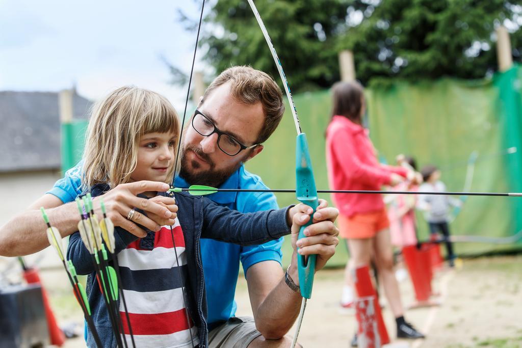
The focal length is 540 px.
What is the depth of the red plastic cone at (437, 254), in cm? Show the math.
Edges: (434, 235), (439, 269)
Actual size: about 32.5 cm
Size in the image = sqrt((439 - 434)^2 + (269 - 235)^2) = 34 px
Distance from the camera = focal length * actual size / size in the image = 540 * 32.5 / 34 = 516.2 cm
